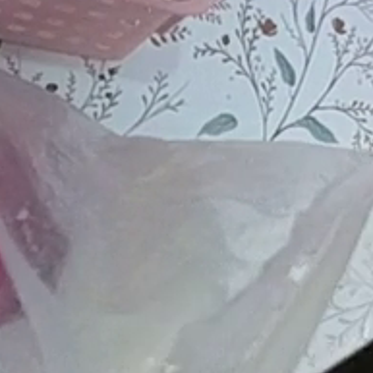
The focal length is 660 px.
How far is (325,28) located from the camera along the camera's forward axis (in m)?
0.40

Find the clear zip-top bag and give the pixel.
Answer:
(147, 273)

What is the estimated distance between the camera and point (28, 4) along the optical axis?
255 mm

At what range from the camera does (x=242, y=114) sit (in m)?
0.36

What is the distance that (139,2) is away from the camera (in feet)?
0.83

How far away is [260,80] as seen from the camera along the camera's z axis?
37.0 cm

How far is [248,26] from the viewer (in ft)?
1.23
